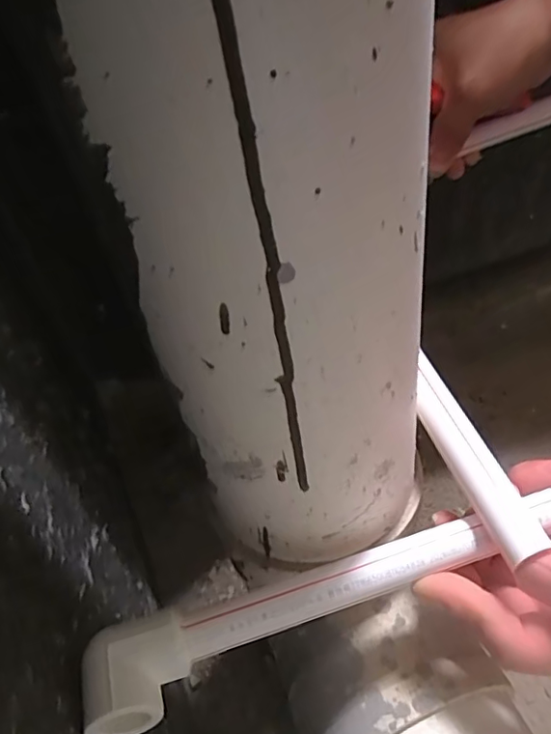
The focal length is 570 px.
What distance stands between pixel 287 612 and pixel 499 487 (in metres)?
0.113

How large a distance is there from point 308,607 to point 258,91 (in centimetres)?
19.3

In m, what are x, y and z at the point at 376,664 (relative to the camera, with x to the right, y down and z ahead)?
(0.051, 0.150, 0.267)

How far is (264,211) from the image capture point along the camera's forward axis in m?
0.149

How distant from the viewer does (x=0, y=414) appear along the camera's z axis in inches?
10.45

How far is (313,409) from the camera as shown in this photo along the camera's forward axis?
197 mm

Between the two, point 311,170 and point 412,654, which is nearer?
point 311,170

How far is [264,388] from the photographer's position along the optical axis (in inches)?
7.49

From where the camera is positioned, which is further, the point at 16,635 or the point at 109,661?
the point at 109,661

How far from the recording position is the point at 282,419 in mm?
200

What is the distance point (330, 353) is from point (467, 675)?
0.625 feet

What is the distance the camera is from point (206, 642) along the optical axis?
22.7 cm

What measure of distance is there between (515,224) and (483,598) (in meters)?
0.528

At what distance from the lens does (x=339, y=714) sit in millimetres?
261

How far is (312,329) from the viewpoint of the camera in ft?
0.569

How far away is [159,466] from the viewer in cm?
57.0

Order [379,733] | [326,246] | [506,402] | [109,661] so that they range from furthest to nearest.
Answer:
[506,402]
[379,733]
[109,661]
[326,246]

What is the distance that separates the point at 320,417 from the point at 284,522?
6.8 centimetres

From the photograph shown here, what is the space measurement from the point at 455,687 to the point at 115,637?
0.161m

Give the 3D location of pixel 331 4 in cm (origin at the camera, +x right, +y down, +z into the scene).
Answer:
(1.2, -7.4, 12.5)

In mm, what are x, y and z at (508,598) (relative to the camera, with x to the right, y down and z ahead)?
(112, 111, 253)

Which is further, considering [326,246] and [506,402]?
[506,402]

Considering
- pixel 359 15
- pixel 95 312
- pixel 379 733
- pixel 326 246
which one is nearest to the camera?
pixel 359 15
